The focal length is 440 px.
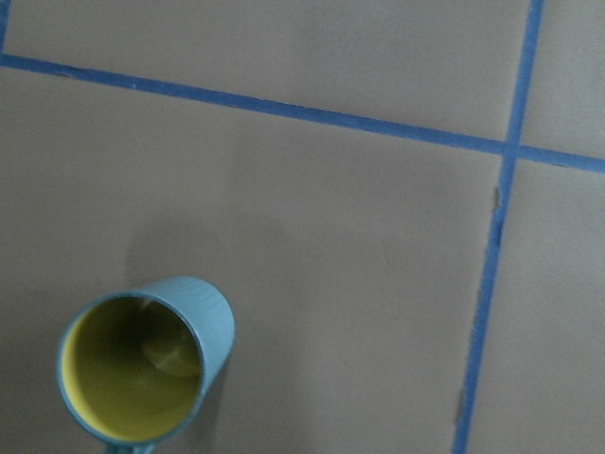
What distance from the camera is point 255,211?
330mm

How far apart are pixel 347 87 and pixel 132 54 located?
0.17m

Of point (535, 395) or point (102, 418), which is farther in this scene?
point (535, 395)

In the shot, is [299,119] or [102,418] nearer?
[102,418]

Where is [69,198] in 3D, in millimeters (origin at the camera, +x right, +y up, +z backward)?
(-179, 21, -334)

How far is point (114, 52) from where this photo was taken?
33.4cm

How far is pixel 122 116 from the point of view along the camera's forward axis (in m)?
0.33

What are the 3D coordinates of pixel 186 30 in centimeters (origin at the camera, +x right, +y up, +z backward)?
(-8.9, 14.8, -33.2)

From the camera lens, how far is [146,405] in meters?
0.27

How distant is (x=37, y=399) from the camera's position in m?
0.33

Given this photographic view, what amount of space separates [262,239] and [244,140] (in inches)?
3.00

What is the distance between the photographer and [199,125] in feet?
1.09

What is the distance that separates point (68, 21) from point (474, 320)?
1.255 ft

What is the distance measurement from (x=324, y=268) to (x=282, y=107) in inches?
4.93

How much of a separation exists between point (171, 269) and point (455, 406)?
0.772ft

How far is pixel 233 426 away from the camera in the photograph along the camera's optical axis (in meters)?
0.33

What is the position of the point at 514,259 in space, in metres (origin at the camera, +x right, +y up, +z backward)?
(0.156, -0.025, -0.322)

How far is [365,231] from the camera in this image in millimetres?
327

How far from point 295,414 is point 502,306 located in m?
0.17

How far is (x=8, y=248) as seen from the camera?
0.34 metres
